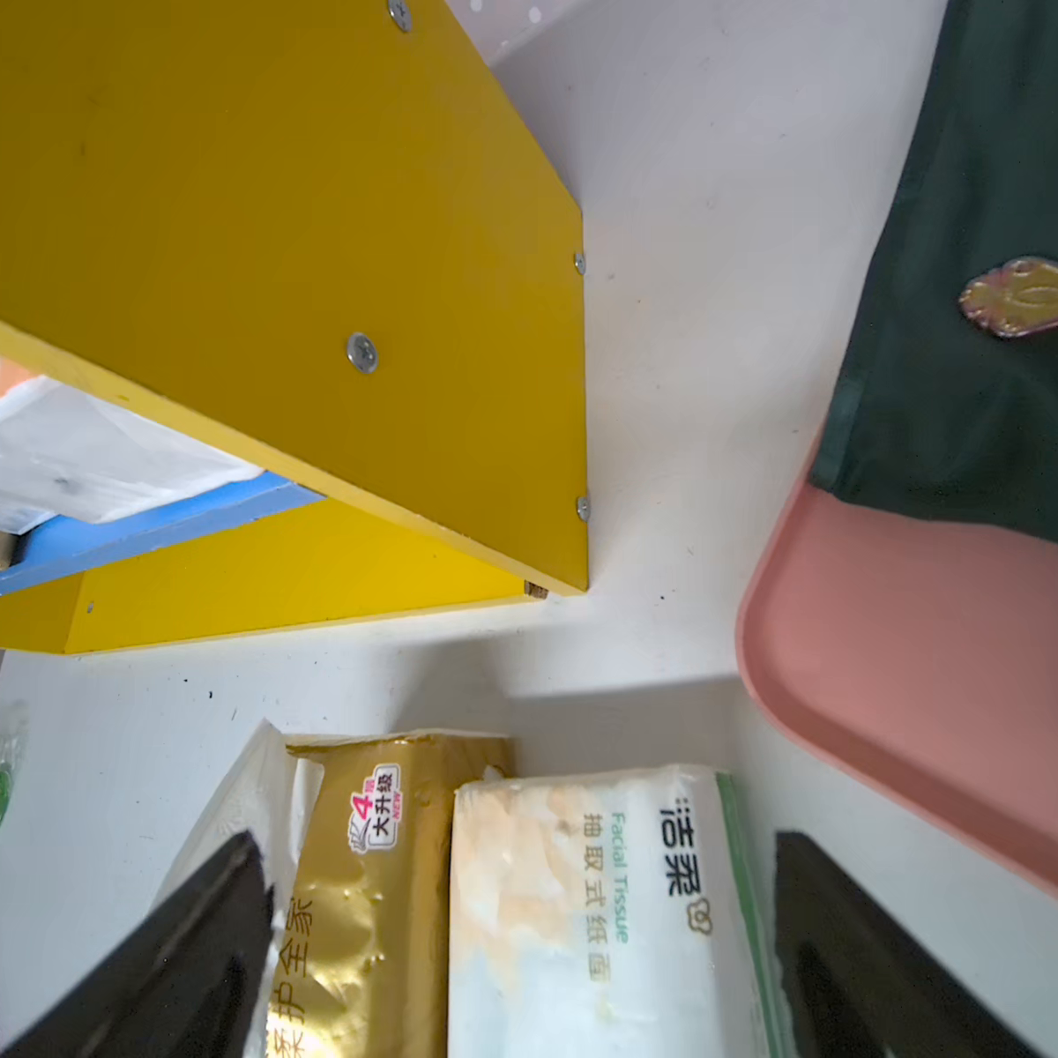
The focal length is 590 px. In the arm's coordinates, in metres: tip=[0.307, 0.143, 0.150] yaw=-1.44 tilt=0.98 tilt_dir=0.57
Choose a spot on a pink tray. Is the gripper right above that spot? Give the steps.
Pink tray: pixel (918, 633)
Spot straight below the gripper: (685, 831)
Gap right in the image ~ 0.064 m
Gap up in the image ~ 0.053 m
Image right, in the arm's axes = (cos(yaw), sin(yaw)) = (cos(-1.44), sin(-1.44)) = (0.130, -0.991)
Image up, in the arm's axes = (-sin(yaw), cos(yaw)) = (0.991, 0.130)
Move = gap right * image right + gap up * image up = 0.064 * (0.130, -0.991) + 0.053 * (0.991, 0.130) = (0.061, -0.057) m
Target = tip + move = (0.307, 0.143) + (0.061, -0.057) = (0.368, 0.086) m
Length of the move = sqrt(0.061**2 + (-0.057)**2) = 0.083 m
Lined up (within 0.02 m)? 0.083 >= 0.02, so no
